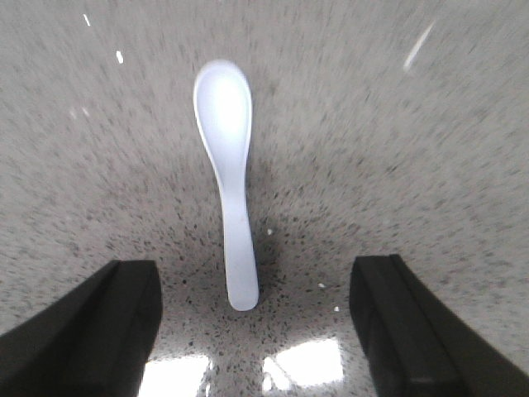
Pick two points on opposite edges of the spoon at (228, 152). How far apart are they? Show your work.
Physical size ≈ 16.2 cm
Opposite edges: (216, 61), (249, 308)
Apparent size = √((249 − 216)² + (308 − 61)²) = 249 px
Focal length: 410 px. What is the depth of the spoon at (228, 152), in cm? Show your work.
Distance from the camera = focal length × physical size ÷ apparent size = 410 × 16.2 ÷ 249 = 26.7 cm
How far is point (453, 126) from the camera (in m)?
0.291
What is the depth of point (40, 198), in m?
0.267
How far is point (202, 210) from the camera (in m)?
0.269
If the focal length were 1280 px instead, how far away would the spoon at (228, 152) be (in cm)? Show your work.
Distance from the camera = focal length × physical size ÷ apparent size = 1280 × 16.2 ÷ 249 = 83.3 cm
